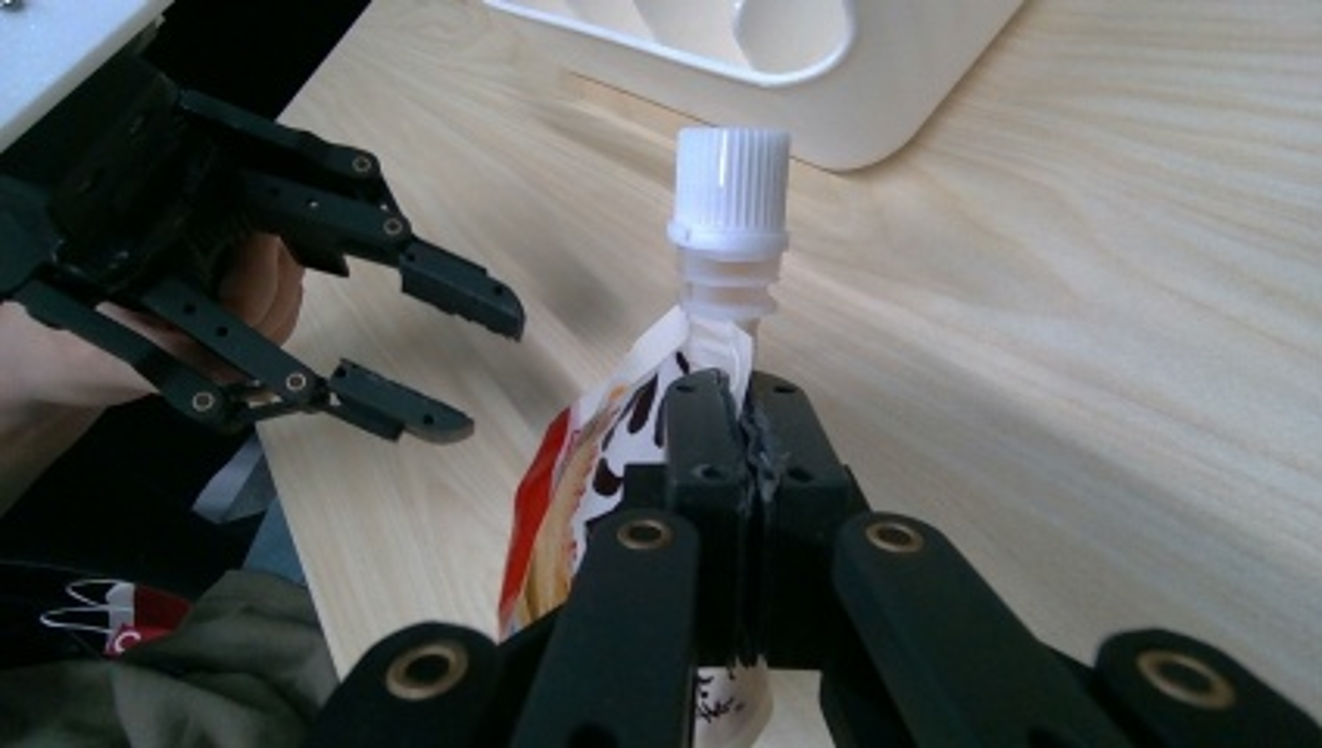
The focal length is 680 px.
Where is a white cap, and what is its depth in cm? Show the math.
Location: (731, 160)
Endpoints: (728, 129), (728, 257)
Size in the image = 257 - 129 = 128 px
Actual size ≈ 1.9 cm
Distance = focal length · actual size / size in the image = 680 · 1.9 / 128 = 10.1 cm
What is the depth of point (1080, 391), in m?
0.156
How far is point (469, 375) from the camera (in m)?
0.278
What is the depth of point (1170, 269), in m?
0.156
